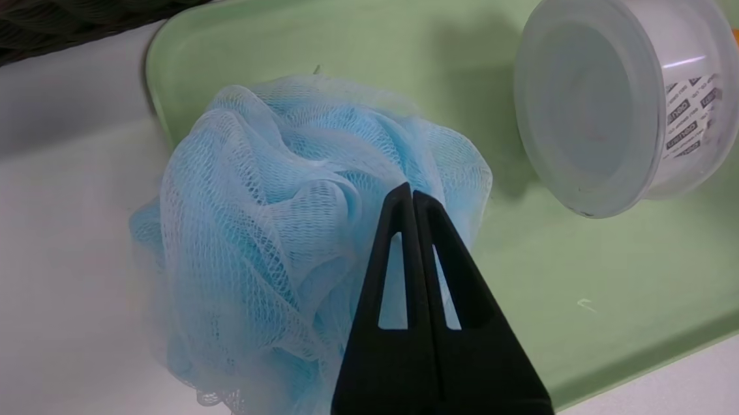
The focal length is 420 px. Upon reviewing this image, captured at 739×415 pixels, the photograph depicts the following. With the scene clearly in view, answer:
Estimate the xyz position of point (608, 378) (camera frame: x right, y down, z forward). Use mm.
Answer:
(141, 101, 242)

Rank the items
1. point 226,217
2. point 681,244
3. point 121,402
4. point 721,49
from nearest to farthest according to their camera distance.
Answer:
point 226,217 < point 721,49 < point 121,402 < point 681,244

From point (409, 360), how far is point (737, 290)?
0.29 metres

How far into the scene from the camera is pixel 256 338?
0.444 ft

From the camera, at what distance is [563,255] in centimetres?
24.6

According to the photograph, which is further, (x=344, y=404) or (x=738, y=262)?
(x=738, y=262)

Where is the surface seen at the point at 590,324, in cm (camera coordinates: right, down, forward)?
(13.1, 7.0, 24.5)

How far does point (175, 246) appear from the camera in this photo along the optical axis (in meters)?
0.13

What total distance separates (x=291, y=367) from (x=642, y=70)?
16.7 centimetres

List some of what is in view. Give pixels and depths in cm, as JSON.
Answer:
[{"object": "dark brown wicker basket", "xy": [76, 7], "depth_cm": 17.8}]

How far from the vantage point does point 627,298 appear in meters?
0.25

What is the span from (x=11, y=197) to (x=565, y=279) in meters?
0.30

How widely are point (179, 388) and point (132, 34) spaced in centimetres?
19.1

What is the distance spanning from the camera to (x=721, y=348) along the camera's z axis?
25.5cm

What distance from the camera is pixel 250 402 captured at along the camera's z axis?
0.503ft

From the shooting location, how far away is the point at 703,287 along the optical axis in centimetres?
25.5

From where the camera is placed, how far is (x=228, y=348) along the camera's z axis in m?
0.14

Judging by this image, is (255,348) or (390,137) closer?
(255,348)
